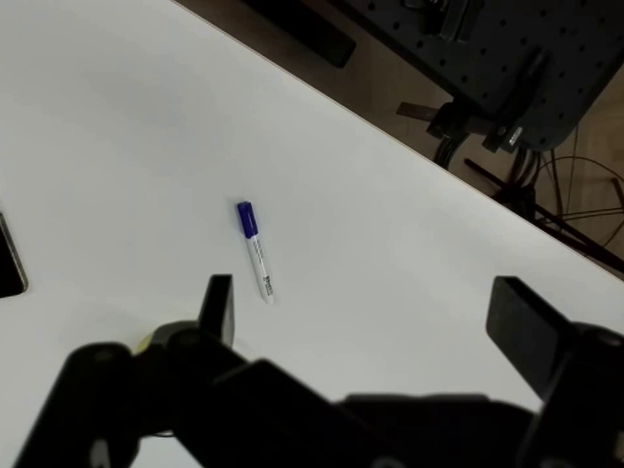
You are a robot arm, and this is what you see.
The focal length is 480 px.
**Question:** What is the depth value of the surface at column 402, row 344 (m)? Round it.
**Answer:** 0.67 meters.

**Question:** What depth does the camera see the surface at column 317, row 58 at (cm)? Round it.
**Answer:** 129 centimeters.

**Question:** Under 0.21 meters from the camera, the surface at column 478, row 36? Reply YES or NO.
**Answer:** NO.

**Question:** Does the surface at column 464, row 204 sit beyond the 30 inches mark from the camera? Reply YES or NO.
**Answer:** NO.

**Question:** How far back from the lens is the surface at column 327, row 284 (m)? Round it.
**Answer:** 0.60 meters.

